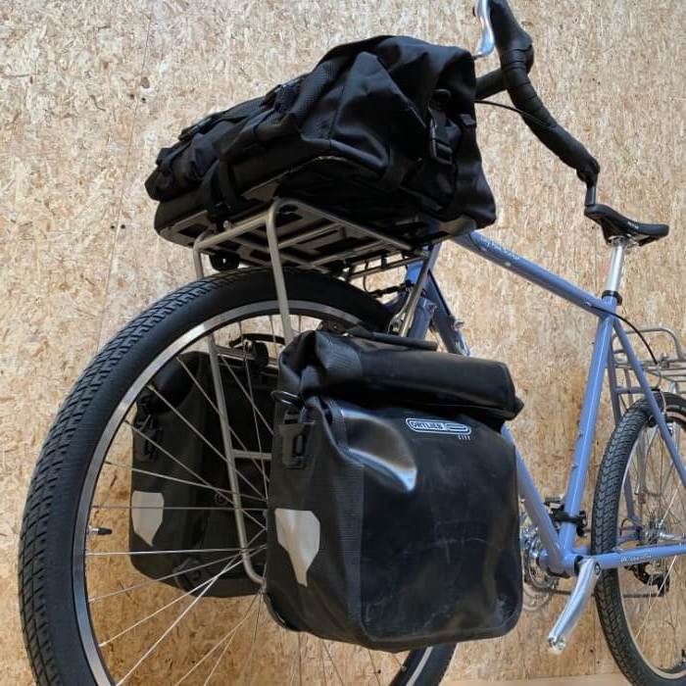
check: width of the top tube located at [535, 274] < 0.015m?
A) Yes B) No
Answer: B
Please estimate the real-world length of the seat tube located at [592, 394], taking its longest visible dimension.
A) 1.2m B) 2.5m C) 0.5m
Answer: C
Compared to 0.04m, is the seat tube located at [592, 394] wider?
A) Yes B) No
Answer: B
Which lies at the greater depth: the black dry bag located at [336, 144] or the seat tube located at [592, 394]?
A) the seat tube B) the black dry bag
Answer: A
